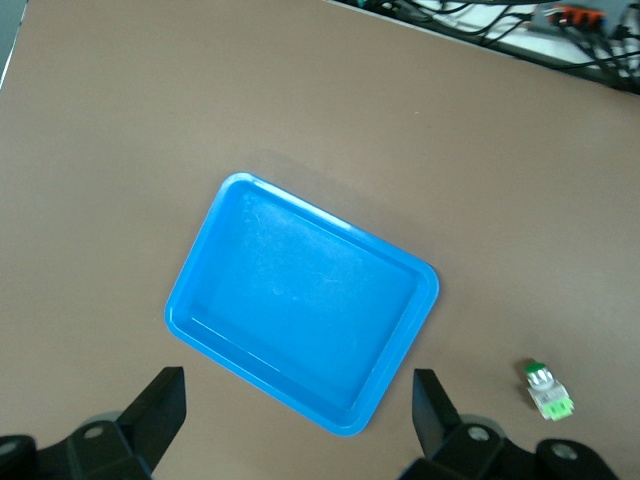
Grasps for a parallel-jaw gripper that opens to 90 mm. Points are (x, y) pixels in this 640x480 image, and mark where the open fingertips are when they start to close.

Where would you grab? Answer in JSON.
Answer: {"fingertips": [[520, 396], [565, 377]]}

